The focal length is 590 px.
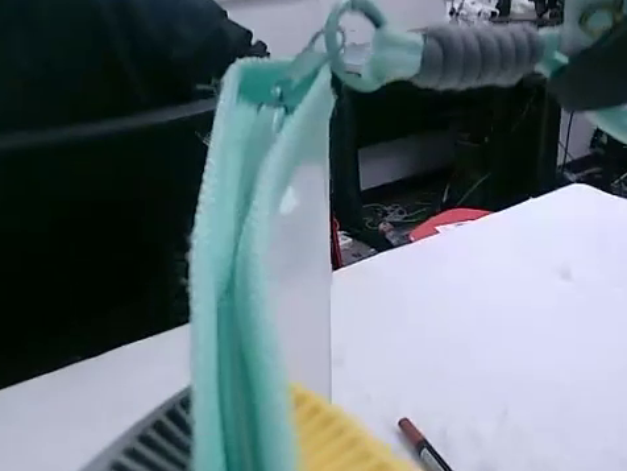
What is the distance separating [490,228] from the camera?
705 millimetres

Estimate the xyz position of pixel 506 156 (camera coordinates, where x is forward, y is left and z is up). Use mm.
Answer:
(2064, -648, 264)

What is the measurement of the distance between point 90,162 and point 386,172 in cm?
179.4

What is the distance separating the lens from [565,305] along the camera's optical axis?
541 millimetres

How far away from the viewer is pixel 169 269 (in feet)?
2.306

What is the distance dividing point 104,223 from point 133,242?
0.045 m

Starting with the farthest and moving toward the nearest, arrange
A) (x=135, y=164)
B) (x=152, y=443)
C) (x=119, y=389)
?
(x=135, y=164), (x=119, y=389), (x=152, y=443)

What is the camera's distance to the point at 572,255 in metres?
0.626

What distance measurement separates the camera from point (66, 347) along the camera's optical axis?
26.22 inches

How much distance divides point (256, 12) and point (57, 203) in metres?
1.760

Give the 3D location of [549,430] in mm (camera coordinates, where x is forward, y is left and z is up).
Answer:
(401, -157, -130)

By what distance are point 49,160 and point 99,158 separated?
46mm

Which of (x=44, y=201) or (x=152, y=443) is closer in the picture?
(x=152, y=443)

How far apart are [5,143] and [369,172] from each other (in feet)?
5.897

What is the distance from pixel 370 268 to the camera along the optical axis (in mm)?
633

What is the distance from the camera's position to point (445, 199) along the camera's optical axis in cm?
227.0

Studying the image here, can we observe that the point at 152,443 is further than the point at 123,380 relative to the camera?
No

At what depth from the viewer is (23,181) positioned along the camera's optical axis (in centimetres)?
54.0

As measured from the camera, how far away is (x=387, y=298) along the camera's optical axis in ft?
1.882

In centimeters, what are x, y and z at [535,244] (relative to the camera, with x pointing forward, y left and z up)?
(65.6, -23.8, -1.0)

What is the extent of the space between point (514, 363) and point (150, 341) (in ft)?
1.007

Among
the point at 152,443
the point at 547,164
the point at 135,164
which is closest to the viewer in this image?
the point at 152,443

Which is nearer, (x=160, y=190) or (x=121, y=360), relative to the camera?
(x=121, y=360)
